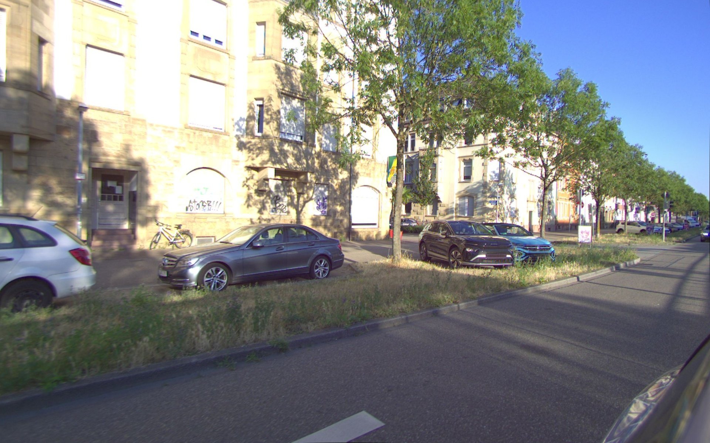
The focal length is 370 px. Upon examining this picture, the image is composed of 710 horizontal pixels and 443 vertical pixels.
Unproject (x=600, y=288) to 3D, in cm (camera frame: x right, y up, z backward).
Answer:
(557, -154, -817)

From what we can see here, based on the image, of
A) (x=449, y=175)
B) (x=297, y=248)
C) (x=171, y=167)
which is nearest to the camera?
(x=297, y=248)

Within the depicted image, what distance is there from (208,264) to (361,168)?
15.8m

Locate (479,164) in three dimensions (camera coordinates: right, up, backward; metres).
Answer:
(13.06, 5.16, -37.03)

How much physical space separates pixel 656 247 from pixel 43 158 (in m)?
29.1

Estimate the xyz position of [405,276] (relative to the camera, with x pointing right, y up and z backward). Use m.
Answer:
(1.29, -1.32, -8.50)

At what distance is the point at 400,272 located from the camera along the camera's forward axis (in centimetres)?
924

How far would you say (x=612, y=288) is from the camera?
26.6ft

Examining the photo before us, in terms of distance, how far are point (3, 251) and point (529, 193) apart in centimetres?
4283

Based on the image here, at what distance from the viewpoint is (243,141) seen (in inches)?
666

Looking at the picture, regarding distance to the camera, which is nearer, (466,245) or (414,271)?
(414,271)

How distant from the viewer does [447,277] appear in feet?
26.5

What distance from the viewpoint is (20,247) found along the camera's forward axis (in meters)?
5.36

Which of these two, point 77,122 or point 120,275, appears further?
point 77,122

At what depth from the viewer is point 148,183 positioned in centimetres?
1425

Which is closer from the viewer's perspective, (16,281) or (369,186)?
(16,281)

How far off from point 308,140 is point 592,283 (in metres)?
13.3

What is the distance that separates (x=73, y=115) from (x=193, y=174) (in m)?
4.46

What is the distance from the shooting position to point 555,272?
9337 mm

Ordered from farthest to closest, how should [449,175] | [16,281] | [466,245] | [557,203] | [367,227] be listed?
[557,203]
[449,175]
[367,227]
[466,245]
[16,281]

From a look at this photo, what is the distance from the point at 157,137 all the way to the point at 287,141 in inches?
216

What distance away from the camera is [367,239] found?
896 inches

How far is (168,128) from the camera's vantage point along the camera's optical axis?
14.7 m
